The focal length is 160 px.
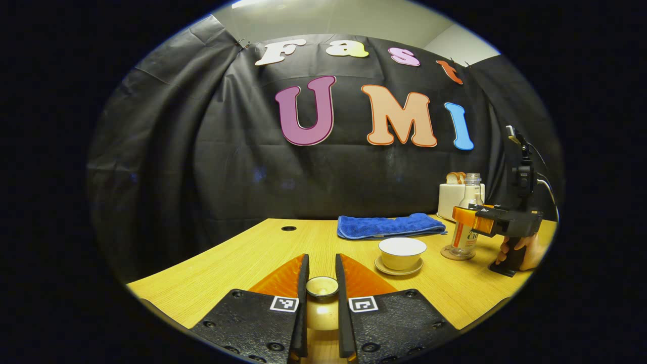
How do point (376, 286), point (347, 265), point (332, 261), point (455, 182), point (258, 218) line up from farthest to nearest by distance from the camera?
point (258, 218) > point (455, 182) > point (332, 261) > point (347, 265) > point (376, 286)

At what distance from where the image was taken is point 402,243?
0.842 ft

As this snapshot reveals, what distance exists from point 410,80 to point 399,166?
1.687 feet

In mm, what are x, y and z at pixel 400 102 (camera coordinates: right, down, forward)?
(334, -406, 545)

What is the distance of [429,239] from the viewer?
1.154 feet

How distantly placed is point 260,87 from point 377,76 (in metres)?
0.56

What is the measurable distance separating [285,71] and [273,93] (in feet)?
0.53

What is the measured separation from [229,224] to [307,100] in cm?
65.9

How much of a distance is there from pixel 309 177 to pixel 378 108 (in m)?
0.42

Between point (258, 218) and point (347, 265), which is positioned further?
point (258, 218)

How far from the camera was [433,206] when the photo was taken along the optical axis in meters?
0.60

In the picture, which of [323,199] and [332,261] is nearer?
[332,261]

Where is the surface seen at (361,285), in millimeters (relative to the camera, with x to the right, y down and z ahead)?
(27, 78, 90)

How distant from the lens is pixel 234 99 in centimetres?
56.5

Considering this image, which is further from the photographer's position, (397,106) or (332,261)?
(397,106)

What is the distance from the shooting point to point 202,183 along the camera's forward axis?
0.51 meters

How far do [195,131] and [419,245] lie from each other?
31.66 inches

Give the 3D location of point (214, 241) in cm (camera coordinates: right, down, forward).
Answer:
(-46.1, 26.8, 54.3)

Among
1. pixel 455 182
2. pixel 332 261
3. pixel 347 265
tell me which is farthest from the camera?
pixel 455 182

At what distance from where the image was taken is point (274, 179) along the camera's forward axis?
64.4 centimetres

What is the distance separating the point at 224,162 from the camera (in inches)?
22.26

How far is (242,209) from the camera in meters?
0.62

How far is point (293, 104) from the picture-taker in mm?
573
